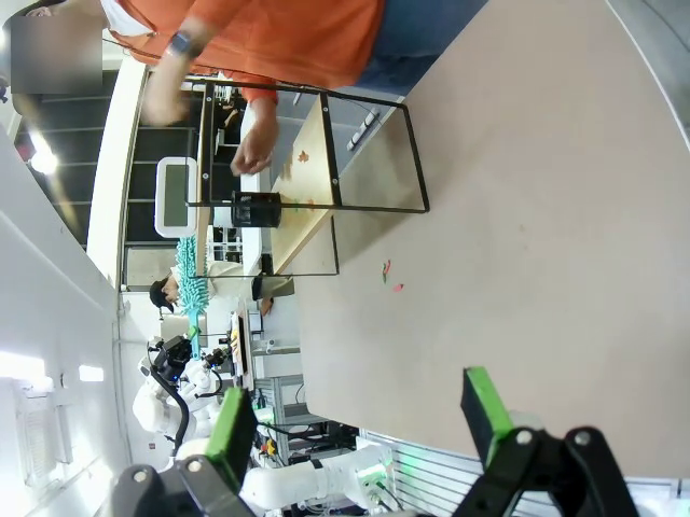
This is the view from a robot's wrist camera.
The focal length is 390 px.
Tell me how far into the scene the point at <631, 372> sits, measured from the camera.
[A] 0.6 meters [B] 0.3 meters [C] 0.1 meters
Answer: [B]
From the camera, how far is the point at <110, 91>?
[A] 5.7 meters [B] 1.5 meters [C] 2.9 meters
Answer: [A]
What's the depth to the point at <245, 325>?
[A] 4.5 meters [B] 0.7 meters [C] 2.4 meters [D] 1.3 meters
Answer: [C]
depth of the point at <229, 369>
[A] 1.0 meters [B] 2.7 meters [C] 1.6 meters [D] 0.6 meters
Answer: [B]
